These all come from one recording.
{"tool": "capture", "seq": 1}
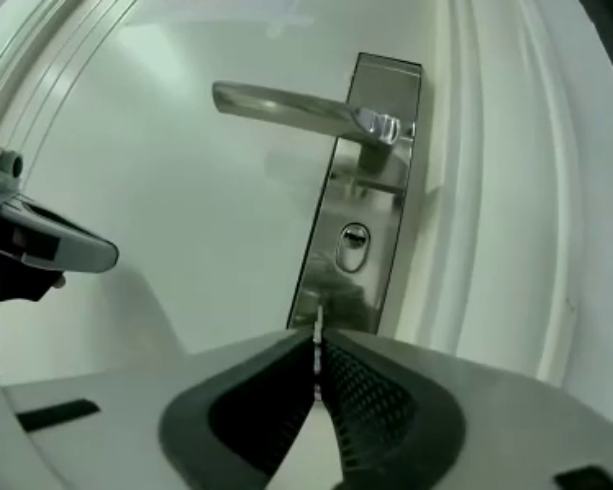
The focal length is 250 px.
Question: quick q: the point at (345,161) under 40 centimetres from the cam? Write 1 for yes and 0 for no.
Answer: 1

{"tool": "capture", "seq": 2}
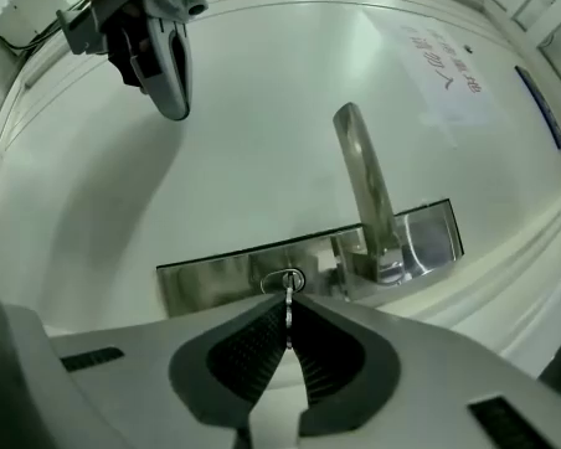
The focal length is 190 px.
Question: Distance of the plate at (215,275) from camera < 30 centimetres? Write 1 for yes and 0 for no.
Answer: 1

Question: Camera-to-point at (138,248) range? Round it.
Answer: 18 centimetres

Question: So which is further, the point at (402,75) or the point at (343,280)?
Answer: the point at (402,75)

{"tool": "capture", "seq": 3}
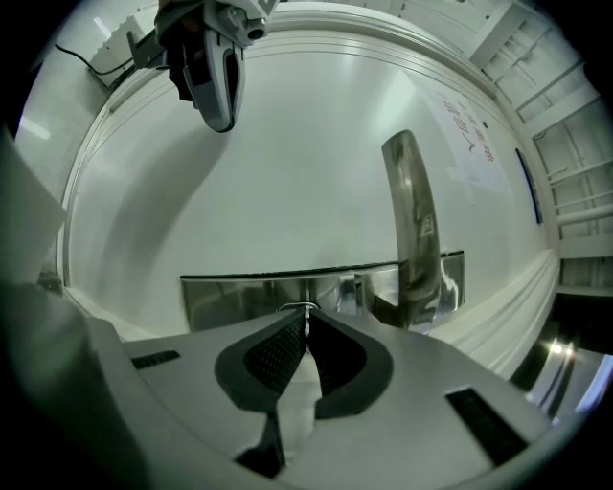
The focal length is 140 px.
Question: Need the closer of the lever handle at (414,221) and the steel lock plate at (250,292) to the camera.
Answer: the lever handle

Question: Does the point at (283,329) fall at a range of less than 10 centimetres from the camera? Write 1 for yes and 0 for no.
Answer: 1

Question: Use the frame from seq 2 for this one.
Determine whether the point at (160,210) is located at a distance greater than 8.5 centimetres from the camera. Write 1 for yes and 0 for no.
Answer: 1

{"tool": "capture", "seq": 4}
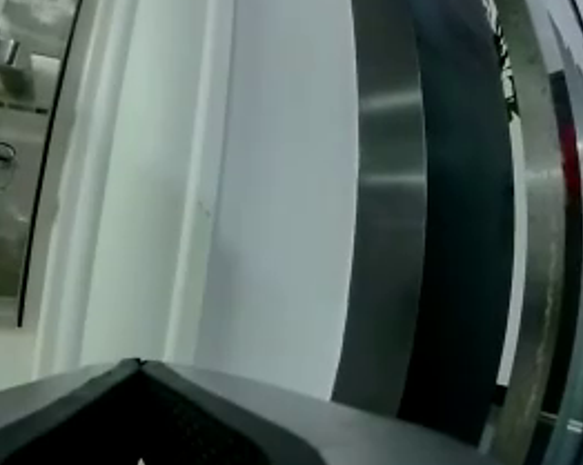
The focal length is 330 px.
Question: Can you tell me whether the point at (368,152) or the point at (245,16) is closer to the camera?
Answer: the point at (245,16)

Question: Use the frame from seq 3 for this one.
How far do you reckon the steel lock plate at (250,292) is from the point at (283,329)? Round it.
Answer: 6 centimetres

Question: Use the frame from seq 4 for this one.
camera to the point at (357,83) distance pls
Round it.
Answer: 40 centimetres

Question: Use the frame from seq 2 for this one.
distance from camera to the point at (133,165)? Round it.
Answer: 20 centimetres

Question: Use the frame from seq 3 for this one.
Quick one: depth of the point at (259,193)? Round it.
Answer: 14 centimetres

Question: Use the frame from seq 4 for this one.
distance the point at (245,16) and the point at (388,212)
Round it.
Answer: 24 centimetres

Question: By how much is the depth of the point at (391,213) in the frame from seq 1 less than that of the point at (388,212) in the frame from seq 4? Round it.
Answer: 18 centimetres

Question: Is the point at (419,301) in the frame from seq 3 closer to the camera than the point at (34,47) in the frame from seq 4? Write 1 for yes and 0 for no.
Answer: 1

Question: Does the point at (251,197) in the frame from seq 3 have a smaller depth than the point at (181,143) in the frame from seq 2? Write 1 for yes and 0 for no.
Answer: 1

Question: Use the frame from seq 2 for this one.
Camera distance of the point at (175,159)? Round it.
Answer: 19 centimetres

